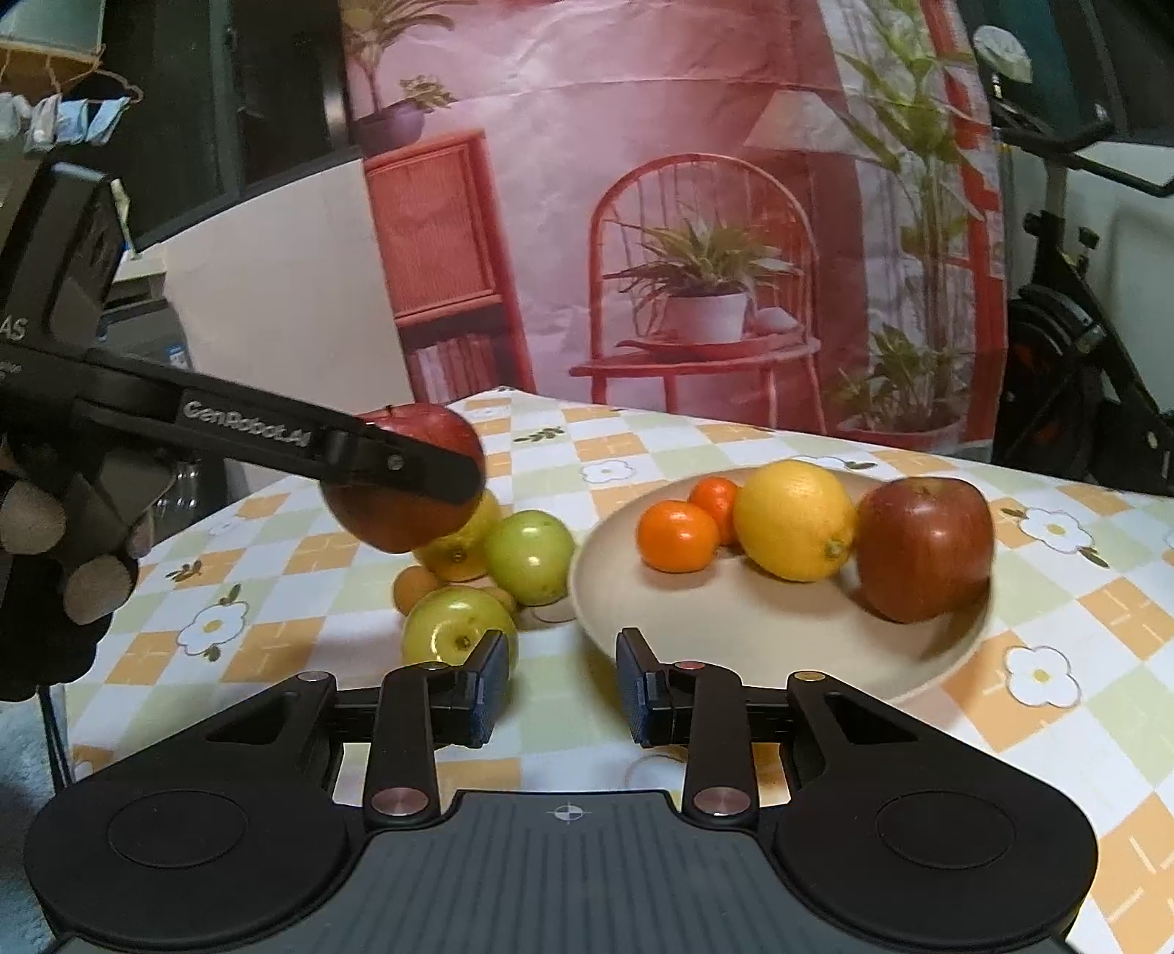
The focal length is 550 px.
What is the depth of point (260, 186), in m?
1.032
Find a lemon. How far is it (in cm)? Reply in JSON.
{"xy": [792, 511], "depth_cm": 21.9}
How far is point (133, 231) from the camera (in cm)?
103.9
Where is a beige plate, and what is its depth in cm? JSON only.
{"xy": [735, 617], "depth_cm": 23.2}
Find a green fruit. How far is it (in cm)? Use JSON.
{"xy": [527, 548], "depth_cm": 25.5}
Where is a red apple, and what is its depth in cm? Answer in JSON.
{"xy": [923, 531], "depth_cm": 17.8}
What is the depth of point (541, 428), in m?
0.533
